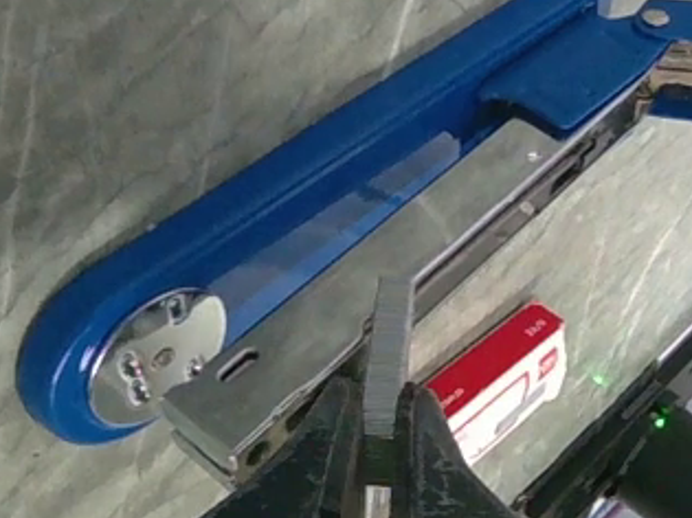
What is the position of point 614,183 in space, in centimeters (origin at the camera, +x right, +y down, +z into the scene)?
(8.8, -2.5, 30.6)

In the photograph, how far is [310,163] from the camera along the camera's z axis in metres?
0.172

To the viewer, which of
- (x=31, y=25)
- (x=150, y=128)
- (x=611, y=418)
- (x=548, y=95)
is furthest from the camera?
(x=611, y=418)

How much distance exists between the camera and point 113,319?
15.3cm

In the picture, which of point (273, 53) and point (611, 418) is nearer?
point (273, 53)

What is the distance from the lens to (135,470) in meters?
0.196

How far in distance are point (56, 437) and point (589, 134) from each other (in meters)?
0.120

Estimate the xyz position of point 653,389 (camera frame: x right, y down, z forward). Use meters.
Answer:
(0.166, 0.070, 0.497)

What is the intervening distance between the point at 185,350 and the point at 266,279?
1.8 cm

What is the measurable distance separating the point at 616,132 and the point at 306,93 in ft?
0.247

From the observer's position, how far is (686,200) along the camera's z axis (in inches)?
14.89

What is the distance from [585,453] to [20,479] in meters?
0.348

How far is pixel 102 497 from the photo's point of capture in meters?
0.192

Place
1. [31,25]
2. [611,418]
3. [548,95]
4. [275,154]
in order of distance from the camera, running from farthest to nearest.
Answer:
[611,418]
[548,95]
[275,154]
[31,25]

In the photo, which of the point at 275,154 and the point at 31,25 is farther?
the point at 275,154

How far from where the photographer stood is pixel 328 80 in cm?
17.4

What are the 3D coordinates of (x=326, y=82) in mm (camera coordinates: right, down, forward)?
(-3, -32, 174)

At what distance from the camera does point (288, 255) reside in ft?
0.557

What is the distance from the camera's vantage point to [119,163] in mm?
149

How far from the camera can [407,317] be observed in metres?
0.152

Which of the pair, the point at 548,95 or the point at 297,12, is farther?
the point at 548,95

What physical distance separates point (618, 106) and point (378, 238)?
65 millimetres
